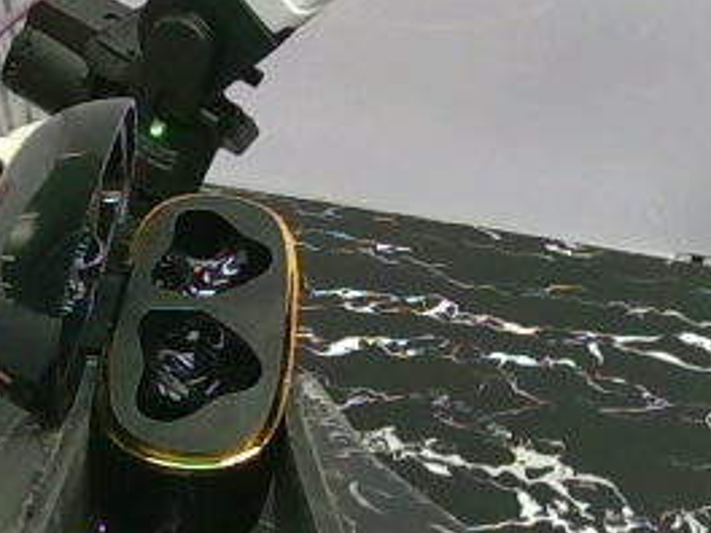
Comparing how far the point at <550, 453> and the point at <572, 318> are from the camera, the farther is the point at <572, 318>.
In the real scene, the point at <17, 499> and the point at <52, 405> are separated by 25 mm, point to point.
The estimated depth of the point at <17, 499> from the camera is 92 mm.
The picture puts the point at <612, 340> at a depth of 710 mm.
